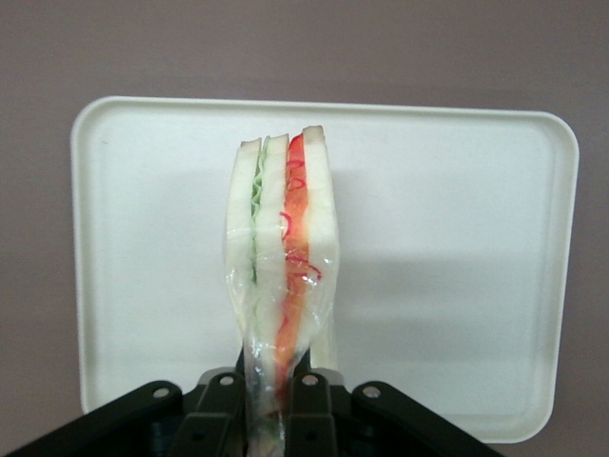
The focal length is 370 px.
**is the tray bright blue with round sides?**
no, it's white and rectangular

**What's the distance from my viewpoint to pixel column 385, row 34? Use a full sentence.**
The estimated depth of pixel column 385, row 34 from the camera is 27.7 centimetres.

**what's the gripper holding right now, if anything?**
it's holding a sandwich in clear plastic wrap.

**Distance of pixel column 578, row 109 from camera < 39 centimetres? Reply YES or NO.**
YES

**What's the spatial distance between the cream tray located at column 457, row 238 and pixel column 180, row 439? Use a full sentence.**
In the real scene, the cream tray located at column 457, row 238 and pixel column 180, row 439 are separated by 25.9 centimetres, point to point.

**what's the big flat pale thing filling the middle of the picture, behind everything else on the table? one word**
tray

**Which one is farther, camera-wise: the cream tray located at column 457, row 238 or the sandwich located at column 281, row 286? Use a full sentence.**
As for the cream tray located at column 457, row 238 and the sandwich located at column 281, row 286, the farther away is the cream tray.

